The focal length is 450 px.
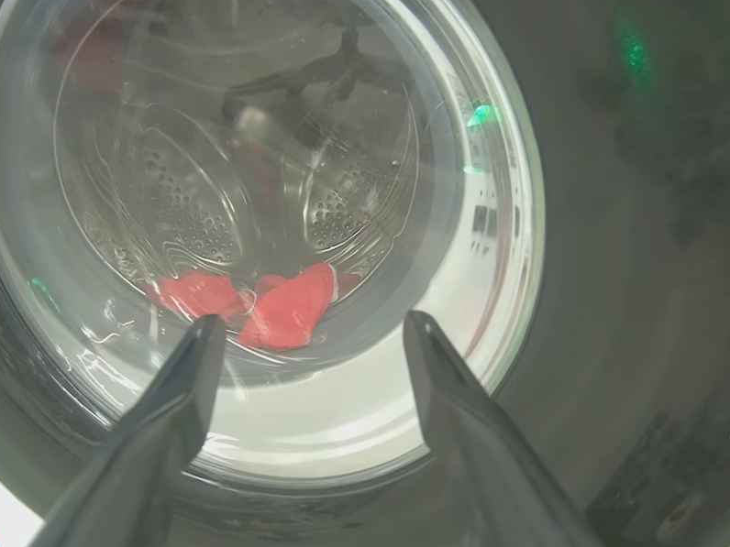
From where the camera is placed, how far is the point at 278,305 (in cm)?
36.0

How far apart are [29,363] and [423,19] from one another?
0.33 meters

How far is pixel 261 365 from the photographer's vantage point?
360 mm

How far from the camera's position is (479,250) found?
1.032 feet

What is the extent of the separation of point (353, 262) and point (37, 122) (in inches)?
9.45

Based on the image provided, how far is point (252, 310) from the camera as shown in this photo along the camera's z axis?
36.2 centimetres

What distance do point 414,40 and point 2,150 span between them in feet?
0.86

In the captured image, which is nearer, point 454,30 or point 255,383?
point 454,30

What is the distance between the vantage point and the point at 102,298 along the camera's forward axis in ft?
1.05

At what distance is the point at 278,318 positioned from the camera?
0.36 metres

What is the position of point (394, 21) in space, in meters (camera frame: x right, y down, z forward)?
(0.018, -0.147, 0.257)

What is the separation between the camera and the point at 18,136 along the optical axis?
0.26 metres

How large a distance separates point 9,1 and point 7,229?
14.1 centimetres

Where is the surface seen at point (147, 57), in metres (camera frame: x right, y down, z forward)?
(-0.144, -0.145, 0.278)

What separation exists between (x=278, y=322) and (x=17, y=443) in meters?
0.20

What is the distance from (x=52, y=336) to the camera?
0.30 meters

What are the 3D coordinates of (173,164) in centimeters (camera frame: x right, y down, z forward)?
(-13.8, -7.9, 31.1)

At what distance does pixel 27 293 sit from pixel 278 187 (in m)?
0.19

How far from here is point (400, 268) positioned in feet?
1.14
